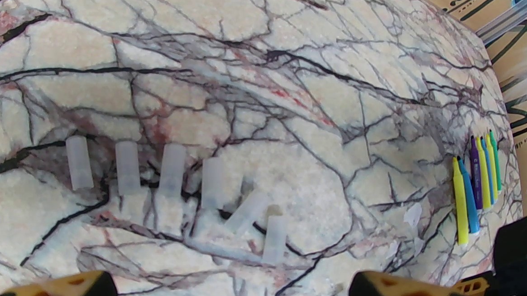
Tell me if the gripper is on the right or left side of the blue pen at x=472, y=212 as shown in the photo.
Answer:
left
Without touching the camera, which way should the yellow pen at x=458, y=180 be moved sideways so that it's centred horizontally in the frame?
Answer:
left
